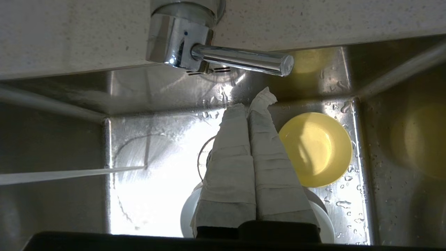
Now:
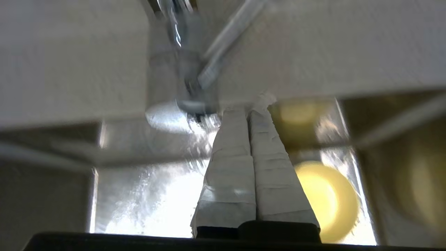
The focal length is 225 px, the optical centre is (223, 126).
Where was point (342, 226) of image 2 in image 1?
[335, 172]
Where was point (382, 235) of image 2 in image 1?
[371, 179]
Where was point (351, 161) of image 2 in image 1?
[350, 111]
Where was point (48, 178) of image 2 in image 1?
[67, 126]
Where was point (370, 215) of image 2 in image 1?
[362, 161]
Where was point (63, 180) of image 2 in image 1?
[80, 128]
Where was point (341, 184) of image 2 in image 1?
[339, 135]
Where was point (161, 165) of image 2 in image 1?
[169, 115]
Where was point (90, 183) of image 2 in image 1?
[105, 132]
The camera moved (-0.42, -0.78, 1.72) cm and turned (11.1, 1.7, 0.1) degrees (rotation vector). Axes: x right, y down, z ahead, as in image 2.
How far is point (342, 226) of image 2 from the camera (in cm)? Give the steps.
In image 1: (335, 172)
Lens distortion: small
Corrected for the turn = (335, 172) rotated by (-11.1, -1.7, -0.1) degrees = (333, 219)
Disparity in x = 333 - 342 = -9 px, too small to triangulate
Estimated depth ≈ 34.6 cm
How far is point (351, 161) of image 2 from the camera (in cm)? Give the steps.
In image 1: (350, 111)
Lens distortion: small
Corrected for the turn = (350, 111) rotated by (-11.1, -1.7, -0.1) degrees = (342, 154)
Disparity in x = 342 - 351 = -9 px, too small to triangulate
Estimated depth ≈ 38.1 cm
